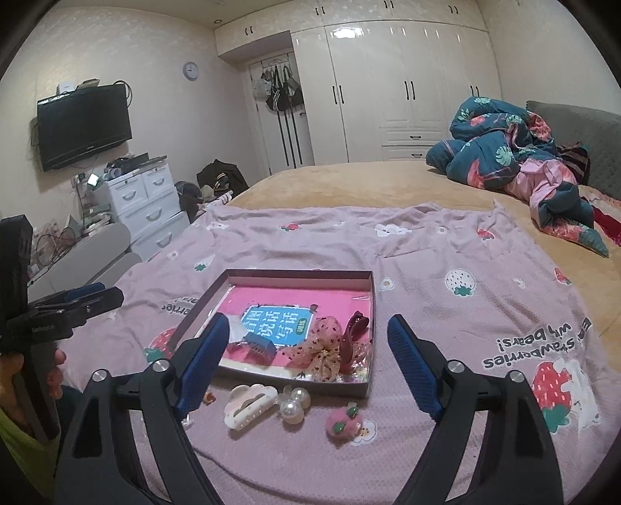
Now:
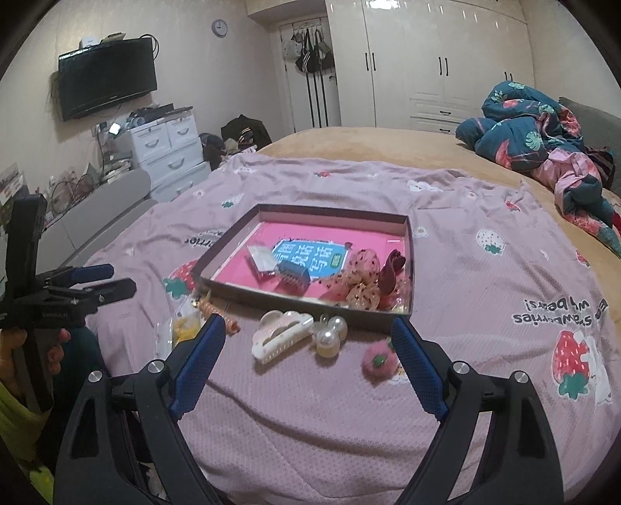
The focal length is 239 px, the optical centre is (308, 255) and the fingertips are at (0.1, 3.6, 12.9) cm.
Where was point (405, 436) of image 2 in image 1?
[368, 490]
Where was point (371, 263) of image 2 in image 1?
[332, 329]
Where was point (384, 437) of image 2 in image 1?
[348, 492]
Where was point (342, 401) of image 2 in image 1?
[309, 462]
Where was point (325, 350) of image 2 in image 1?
[289, 419]
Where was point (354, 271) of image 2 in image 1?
[315, 340]
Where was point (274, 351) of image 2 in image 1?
[244, 421]
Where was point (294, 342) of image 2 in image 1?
[262, 412]
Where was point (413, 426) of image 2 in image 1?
[375, 481]
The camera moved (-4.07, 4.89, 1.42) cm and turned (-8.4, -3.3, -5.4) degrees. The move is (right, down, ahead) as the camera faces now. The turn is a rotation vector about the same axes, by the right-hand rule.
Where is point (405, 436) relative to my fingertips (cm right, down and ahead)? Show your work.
Same point in image 1: (368, 490)
Lens distortion: too large to triangulate
Estimated depth ≈ 15.3 cm
Right of the camera ≈ 8.6 cm
Down from the camera ≈ 16.0 cm
From the fingertips = (right, down, depth) - fingertips = (8.6, 16.0, 15.3) - (0.1, 3.6, 12.9) = (8.5, 12.4, 2.4) cm
If I closed now, would that point be between the fingertips? no
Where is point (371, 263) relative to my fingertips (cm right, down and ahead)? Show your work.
Same point in image 1: (332, 329)
Lens distortion: too large to triangulate
Estimated depth ≈ 31.7 cm
Right of the camera ≈ 8.6 cm
Down from the camera ≈ 1.1 cm
From the fingertips = (right, down, depth) - fingertips = (8.6, 1.1, 31.7) - (0.1, 3.6, 12.9) = (8.5, -2.5, 18.8) cm
If I closed now, would that point be between the fingertips? no
